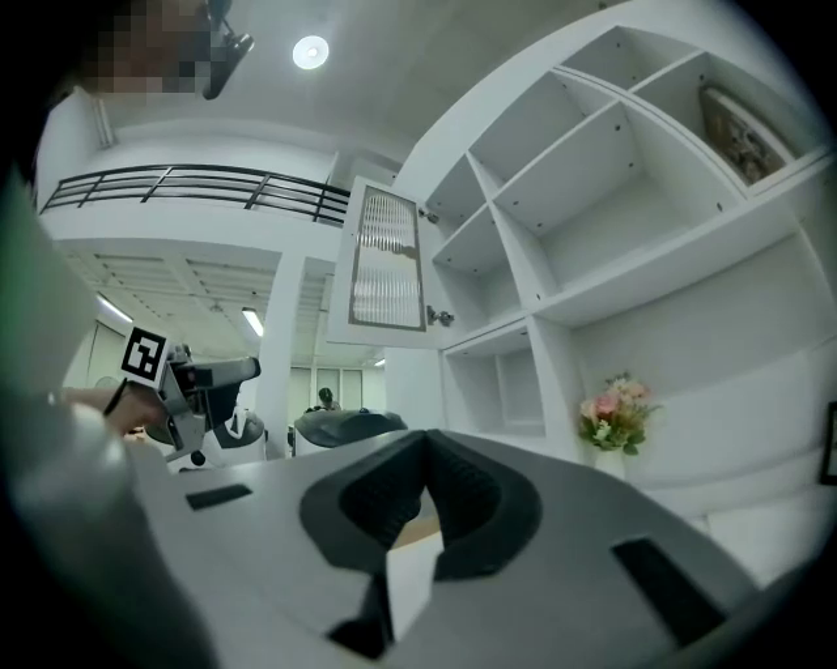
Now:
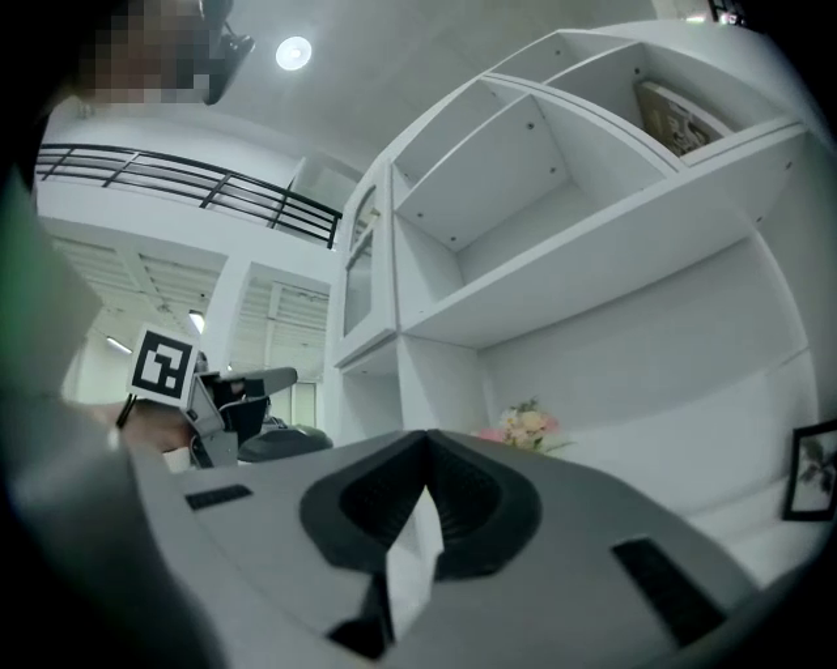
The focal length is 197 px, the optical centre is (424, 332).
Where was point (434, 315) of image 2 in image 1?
[570, 297]
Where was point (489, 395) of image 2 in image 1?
[585, 370]
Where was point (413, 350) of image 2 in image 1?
[541, 329]
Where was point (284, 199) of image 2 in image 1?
[322, 193]
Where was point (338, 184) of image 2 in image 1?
[373, 174]
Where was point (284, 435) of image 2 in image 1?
[367, 419]
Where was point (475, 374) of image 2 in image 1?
[574, 351]
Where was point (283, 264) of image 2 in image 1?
[337, 257]
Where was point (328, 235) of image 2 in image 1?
hidden
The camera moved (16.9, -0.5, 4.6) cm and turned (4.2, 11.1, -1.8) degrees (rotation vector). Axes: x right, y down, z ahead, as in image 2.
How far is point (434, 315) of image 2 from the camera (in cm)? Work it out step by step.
Match in image 1: (570, 297)
Lens distortion: too large to triangulate
Depth by eye ≈ 27.9 cm
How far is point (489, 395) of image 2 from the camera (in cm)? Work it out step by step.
Match in image 1: (585, 370)
Lens distortion: too large to triangulate
Depth by eye ≈ 43.7 cm
